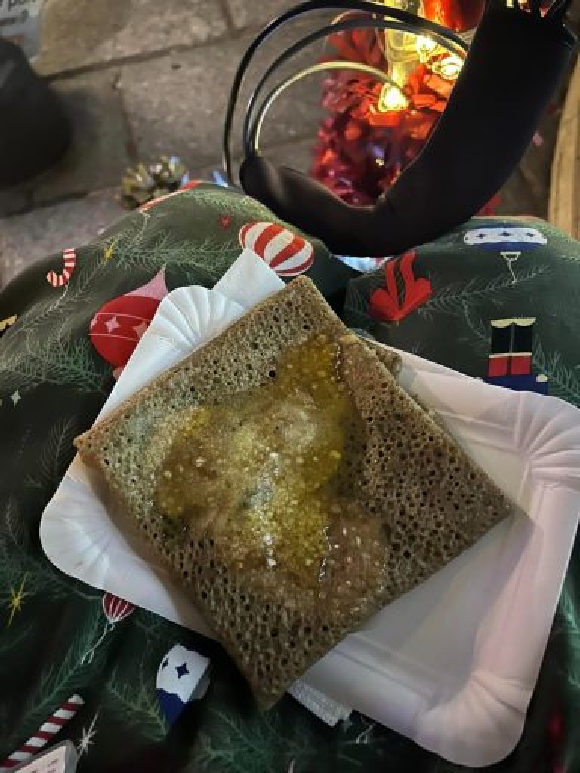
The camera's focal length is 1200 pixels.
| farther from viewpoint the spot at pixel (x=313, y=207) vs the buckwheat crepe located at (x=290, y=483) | spot at pixel (x=313, y=207) |
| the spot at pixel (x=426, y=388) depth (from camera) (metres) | 0.594 |
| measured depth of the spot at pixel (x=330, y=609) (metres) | 0.551 |
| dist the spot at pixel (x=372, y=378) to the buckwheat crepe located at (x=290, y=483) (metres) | 0.066 |
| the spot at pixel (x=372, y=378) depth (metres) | 0.584 |
